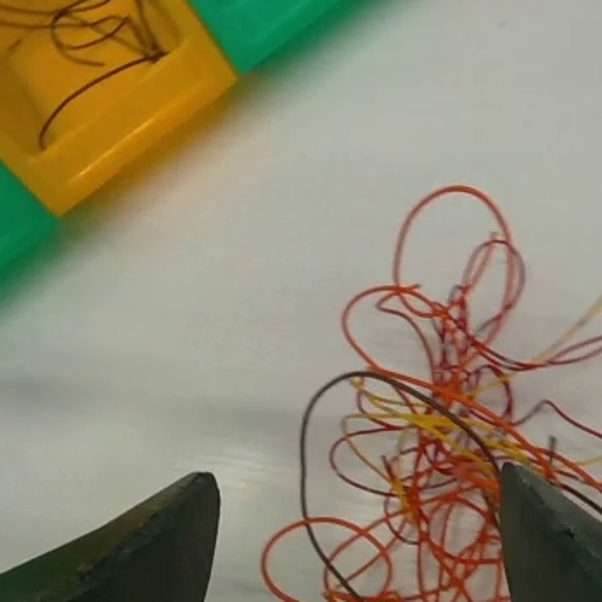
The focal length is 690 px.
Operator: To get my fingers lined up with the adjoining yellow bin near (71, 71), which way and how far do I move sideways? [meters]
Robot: Left 0.182m
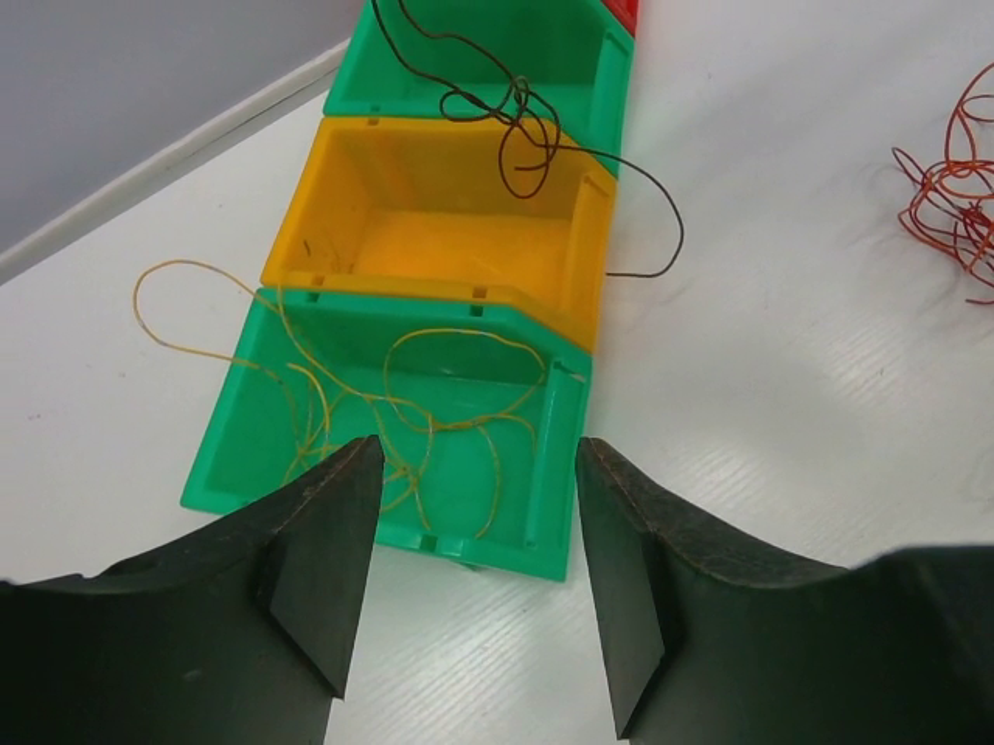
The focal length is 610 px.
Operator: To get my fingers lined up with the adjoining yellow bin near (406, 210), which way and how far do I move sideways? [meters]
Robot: Left 0.059m
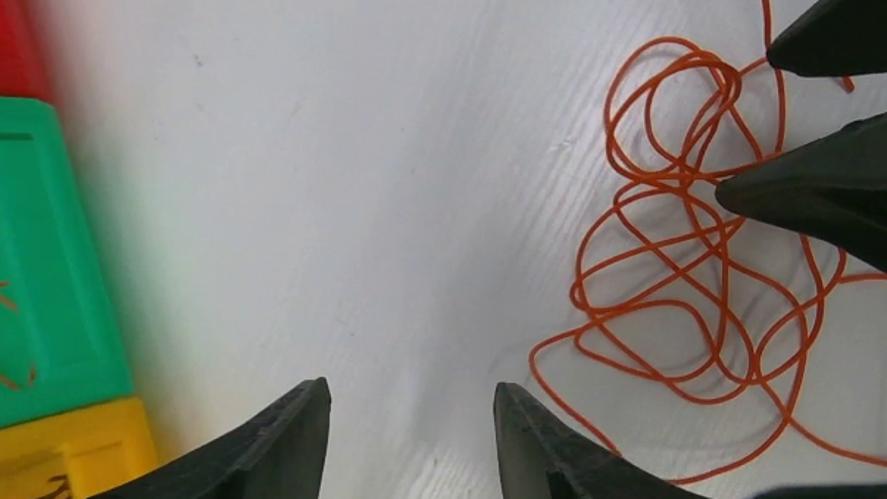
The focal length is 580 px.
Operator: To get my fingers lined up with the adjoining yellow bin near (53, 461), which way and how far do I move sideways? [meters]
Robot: Left 0.130m
